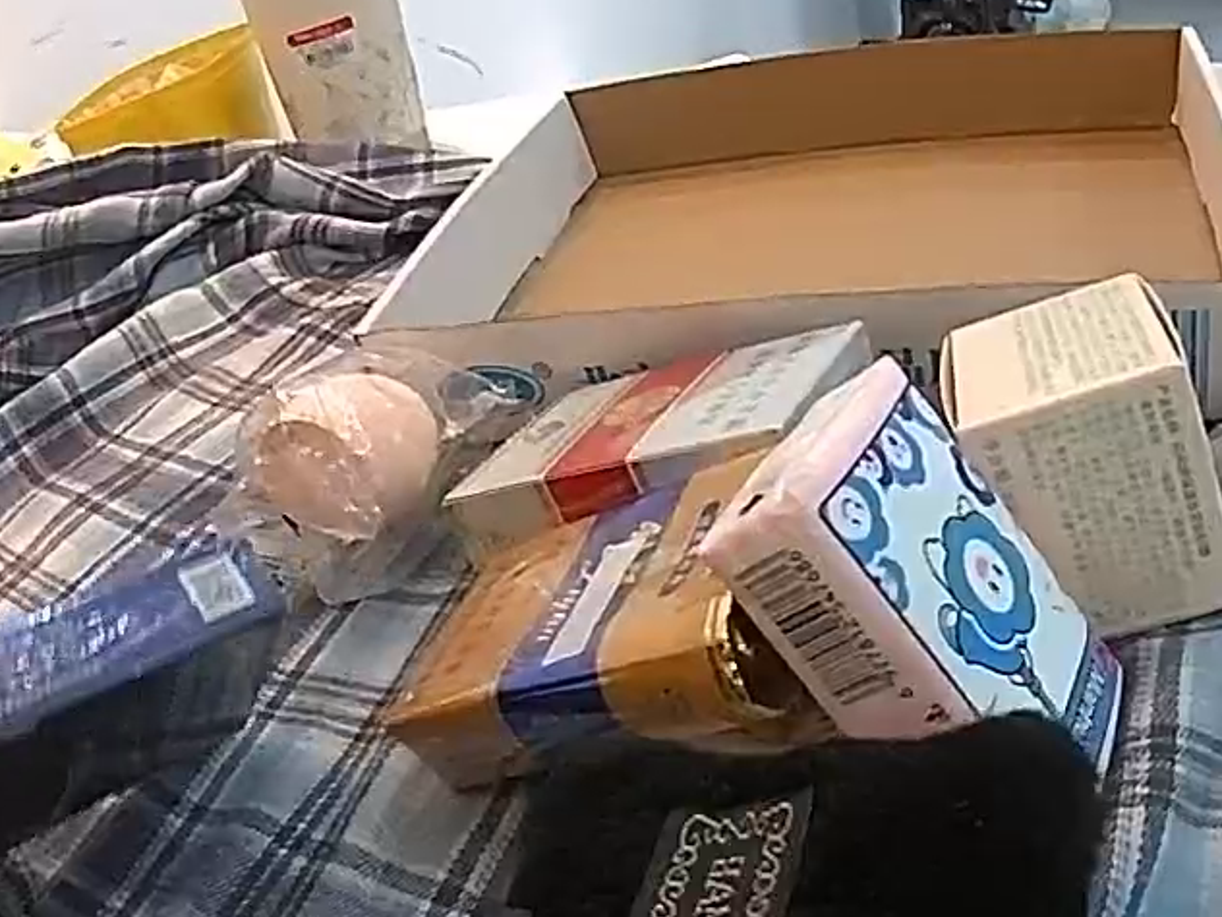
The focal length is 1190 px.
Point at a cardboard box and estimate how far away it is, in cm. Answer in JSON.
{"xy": [1072, 405], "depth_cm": 19.2}
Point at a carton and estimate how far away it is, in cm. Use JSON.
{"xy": [869, 554], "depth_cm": 16.0}
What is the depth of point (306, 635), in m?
0.28
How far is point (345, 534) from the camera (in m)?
0.25
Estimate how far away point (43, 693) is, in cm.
18.2
